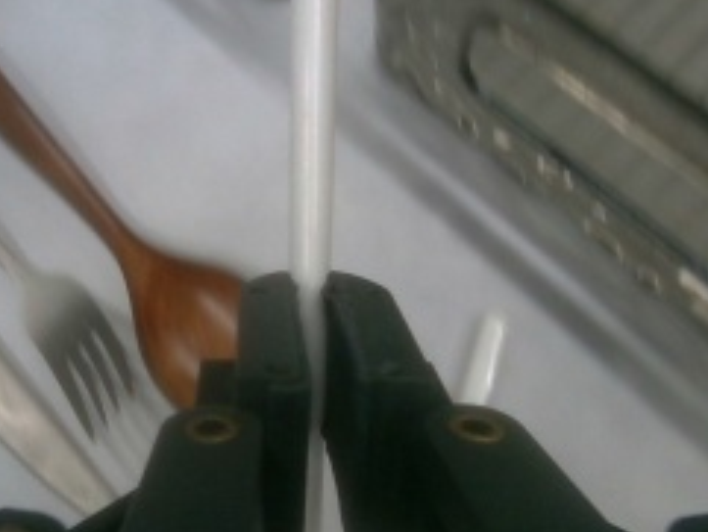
(1) I'd like to know which is nearer the camera: the white chopstick at <312, 104> or point <544, 410>.
Solution: Of the white chopstick at <312, 104> and point <544, 410>, the one in front from the camera's view is the white chopstick at <312, 104>.
(2) What distance is point <142, 318> from the camera at? No need to be exact.
Solution: In camera coordinates, point <142, 318> has a depth of 18cm.
(3) Which is at a greater distance from the camera, point <345, 163> or point <224, 459>?
Solution: Of point <345, 163> and point <224, 459>, the more remote from the camera is point <345, 163>.
(4) Report the point-to-point distance between the white chopstick at <312, 104> and point <224, 459>. No need to be exact.
Solution: The segment joining the white chopstick at <312, 104> and point <224, 459> has a length of 5cm.
(5) depth of point <174, 218>
No need to be exact.
Solution: From the lens, point <174, 218> is about 19cm away.
(6) How distant is point <436, 289> from point <345, 163>? No need to be exact.
Solution: The estimated distance from point <436, 289> to point <345, 163> is 5cm.
(7) I need to know: is point <436, 289> over 45cm from the camera? True or false?
Solution: False.
(8) How far from the camera would you say point <157, 13> is? No need to be exact.
Solution: The distance from the camera to point <157, 13> is 21cm.
